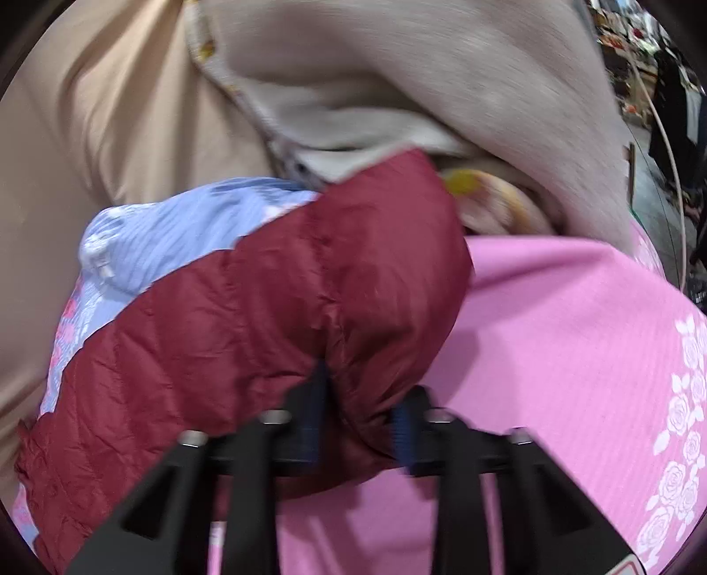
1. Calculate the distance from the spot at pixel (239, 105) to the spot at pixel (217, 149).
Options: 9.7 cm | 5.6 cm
5.6 cm
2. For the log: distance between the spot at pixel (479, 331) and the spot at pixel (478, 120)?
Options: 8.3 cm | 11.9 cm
11.9 cm
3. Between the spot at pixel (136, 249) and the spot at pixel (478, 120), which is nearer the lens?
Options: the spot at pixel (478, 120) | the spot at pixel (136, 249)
the spot at pixel (478, 120)
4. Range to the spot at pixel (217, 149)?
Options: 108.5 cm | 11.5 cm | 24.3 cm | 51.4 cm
24.3 cm
